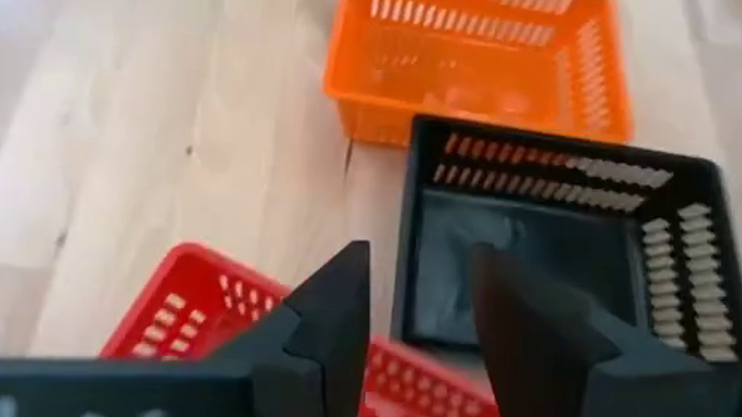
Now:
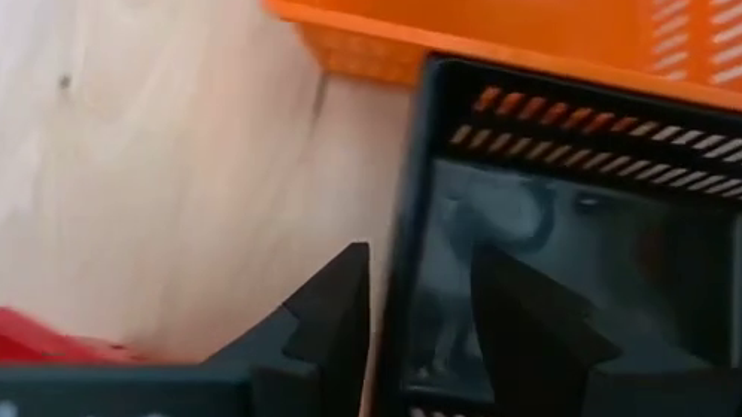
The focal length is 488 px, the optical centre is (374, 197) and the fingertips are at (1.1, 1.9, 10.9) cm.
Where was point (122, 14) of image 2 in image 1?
[224, 110]
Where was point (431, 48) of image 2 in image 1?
[417, 112]
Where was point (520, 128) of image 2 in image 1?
[475, 163]
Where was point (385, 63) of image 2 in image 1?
[389, 130]
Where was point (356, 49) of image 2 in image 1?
[372, 122]
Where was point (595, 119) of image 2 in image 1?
[516, 152]
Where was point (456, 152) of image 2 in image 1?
[438, 185]
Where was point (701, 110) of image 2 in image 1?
[576, 142]
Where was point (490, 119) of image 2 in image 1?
[456, 158]
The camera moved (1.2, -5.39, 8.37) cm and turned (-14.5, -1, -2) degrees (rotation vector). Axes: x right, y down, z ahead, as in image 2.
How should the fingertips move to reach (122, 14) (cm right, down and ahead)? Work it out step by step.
In image 1: (224, 110)
Lens distortion: small
Without the rotation = (224, 110) rotated by (14.5, 1, 2) degrees = (227, -31)
Parallax in x = 227 - 122 = 105 px
Pixels from centre = 227 - 374 = -147 px
Depth = (focal length × move right - pixels from centre × move ahead) / parallax = (488 × 1.2 - (-147) × 8.37) / 105 = (585.6 - (-1230.39)) / 105 = 1815.99 / 105 = 17.3 cm
Right of the camera = (x - centre x) × depth / focal length = (122 - 374) × 17.3 / 488 = -8.9 cm
Down from the camera = (y - centre y) × depth / focal length = (14 - 197) × 17.3 / 488 = -6.5 cm
Offset = (right, down, depth) - fingertips = (-8.9, -6.5, 17.3) - (1.1, 1.9, 10.9) = (-10.0, -8.4, 6.4) cm
Would closing now pinch that exact spot? no
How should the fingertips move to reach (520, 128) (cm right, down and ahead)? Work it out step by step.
In image 1: (475, 163)
Lens distortion: small
Without the rotation = (475, 163) rotated by (14.5, 1, 2) degrees = (493, 37)
Parallax in y = 37 - 128 = -91 px
Pixels from centre = 37 - 197 = -160 px
Depth = (focal length × move down - pixels from centre × move ahead) / parallax = (488 × (-5.39) - (-160) × 8.37) / (-91) = (-2630.32 - (-1339.2)) / (-91) = -1291.12 / (-91) = 14.2 cm
Right of the camera = (x - centre x) × depth / focal length = (520 - 374) × 14.2 / 488 = 4.2 cm
Down from the camera = (y - centre y) × depth / focal length = (128 - 197) × 14.2 / 488 = -2.0 cm
Offset = (right, down, depth) - fingertips = (4.2, -2.0, 14.2) - (1.1, 1.9, 10.9) = (3.1, -3.9, 3.3) cm
Would closing now pinch that exact spot? no
